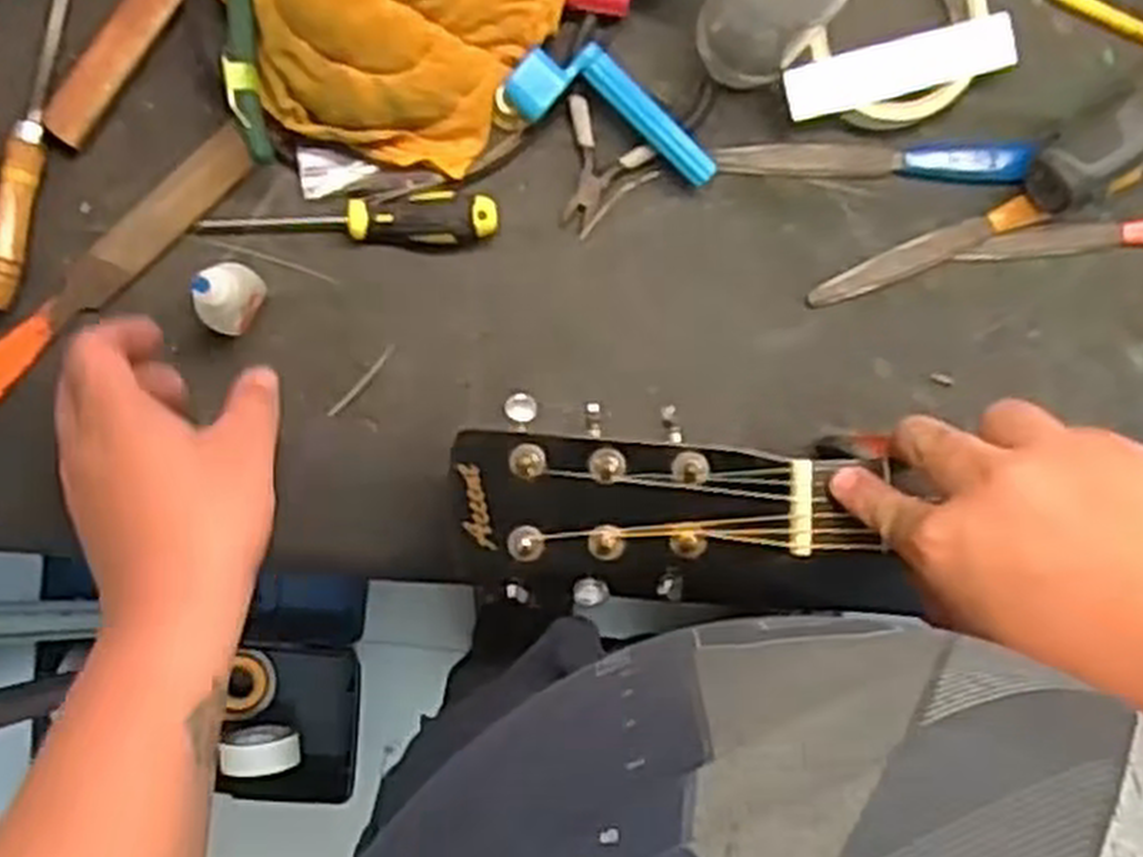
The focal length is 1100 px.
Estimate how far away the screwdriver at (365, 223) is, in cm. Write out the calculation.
Opposite edges: (201, 221), (500, 221)
Physical size across the line of sight ~ 15.1 cm
Apparent size = 500 - 201 = 299 px
Distance from the camera = focal length * physical size / apparent size = 1100 * 15.1 / 299 = 55.6 cm
